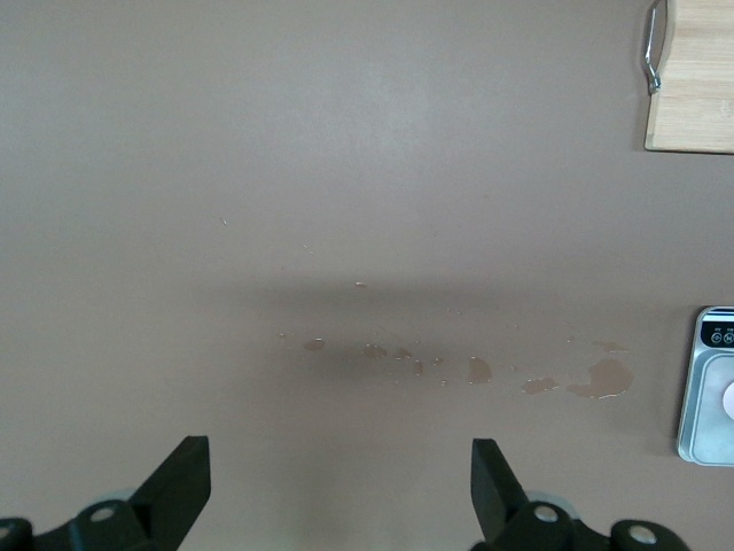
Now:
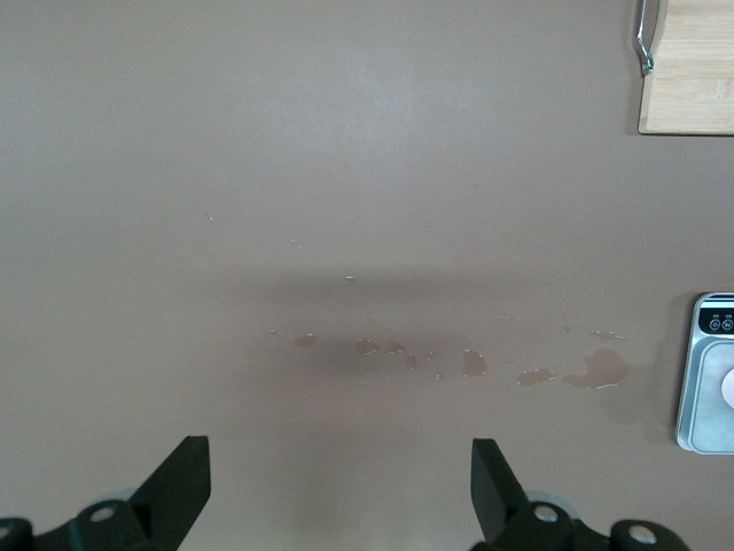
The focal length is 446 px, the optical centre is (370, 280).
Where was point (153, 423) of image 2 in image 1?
[160, 423]
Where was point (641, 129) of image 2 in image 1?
[648, 145]
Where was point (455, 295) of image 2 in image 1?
[463, 303]
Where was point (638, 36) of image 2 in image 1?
[646, 55]
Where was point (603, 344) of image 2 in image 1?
[607, 355]
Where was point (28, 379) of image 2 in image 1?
[37, 377]
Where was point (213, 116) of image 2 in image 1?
[231, 122]
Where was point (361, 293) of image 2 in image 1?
[371, 299]
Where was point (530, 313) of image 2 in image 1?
[536, 323]
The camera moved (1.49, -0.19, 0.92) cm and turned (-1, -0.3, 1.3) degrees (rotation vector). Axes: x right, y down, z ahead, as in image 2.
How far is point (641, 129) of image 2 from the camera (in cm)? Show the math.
Match in image 1: (648, 145)
Lens distortion: small
Corrected for the turn = (648, 145) rotated by (1, 0.3, -1.3) degrees = (650, 130)
Disparity in x = 650 − 641 = 9 px, too small to triangulate
Depth ≈ 48.6 cm
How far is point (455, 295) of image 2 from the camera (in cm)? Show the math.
Match in image 1: (463, 303)
Lens distortion: small
Corrected for the turn = (463, 303) rotated by (1, 0.3, -1.3) degrees = (466, 293)
Disparity in x = 466 − 455 = 11 px
Pixels from centre = 466 − 370 = 96 px
Depth = (focal length × move right − pixels from centre × move ahead) / disparity = (446 × 1.49 − 96 × 0.92) / 11 = (664.54 − 88.32) / 11 = 576.22 / 11 = 52.4 cm
